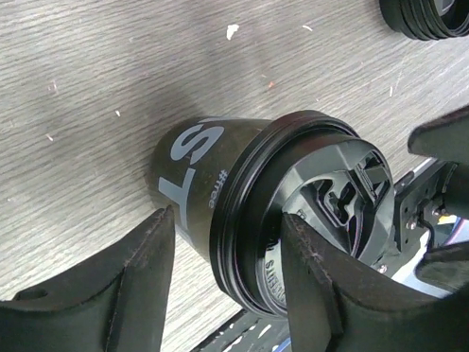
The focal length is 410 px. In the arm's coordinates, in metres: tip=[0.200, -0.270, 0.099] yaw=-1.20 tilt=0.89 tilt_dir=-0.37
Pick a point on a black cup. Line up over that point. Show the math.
Black cup: pixel (239, 170)
Going straight down, the gripper lands at: (225, 219)
Error right in the picture ~ 0.004 m
Error up in the picture ~ 0.019 m
Picture right, in the arm's axes = (cos(yaw), sin(yaw)) = (cos(-1.20), sin(-1.20)) = (0.362, -0.932)
Picture up, in the arm's axes = (-sin(yaw), cos(yaw)) = (0.932, 0.362)
Move = error right * picture right + error up * picture up = 0.004 * (0.362, -0.932) + 0.019 * (0.932, 0.362) = (0.019, 0.003) m
New position = tip + move = (0.200, -0.270) + (0.019, 0.003) = (0.219, -0.267) m
Distance to move = sqrt(0.019**2 + 0.003**2) = 0.019 m
Lined up already (within 0.02 m)? 0.019 < 0.02, so yes
